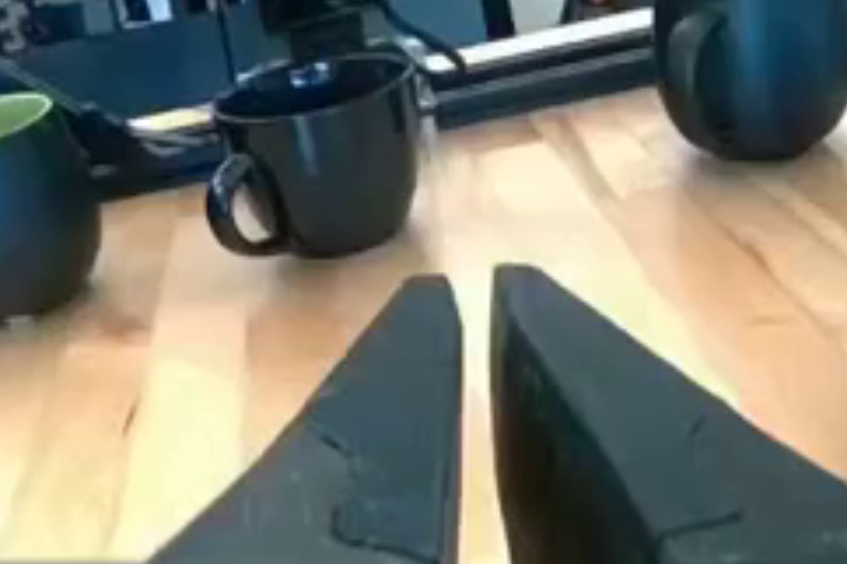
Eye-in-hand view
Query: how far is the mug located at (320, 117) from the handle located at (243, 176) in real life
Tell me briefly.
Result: About 6 cm apart.
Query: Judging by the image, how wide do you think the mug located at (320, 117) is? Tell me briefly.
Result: About 10 cm across.
